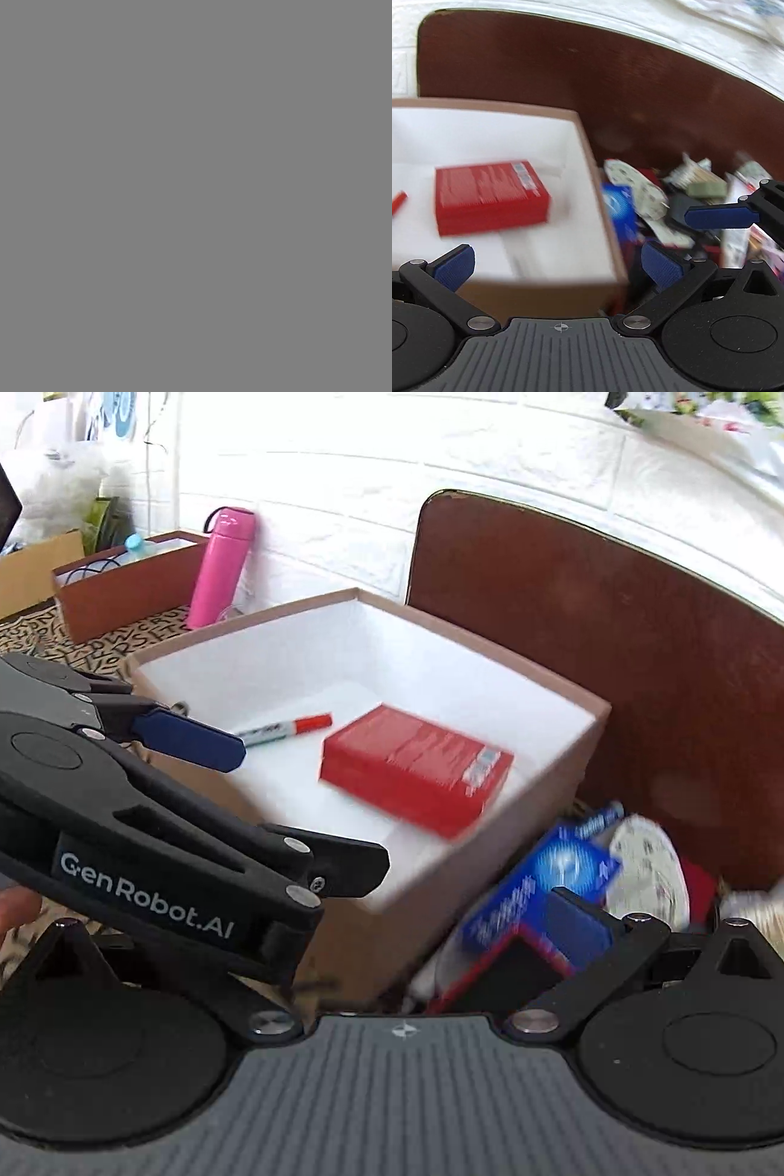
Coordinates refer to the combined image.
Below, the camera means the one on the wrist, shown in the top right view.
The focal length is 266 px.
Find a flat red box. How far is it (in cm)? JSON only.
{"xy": [491, 196], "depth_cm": 30.3}
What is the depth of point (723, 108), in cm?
38.1
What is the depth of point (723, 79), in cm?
34.7
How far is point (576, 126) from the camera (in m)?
0.35
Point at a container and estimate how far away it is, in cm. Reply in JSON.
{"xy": [582, 141], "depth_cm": 31.8}
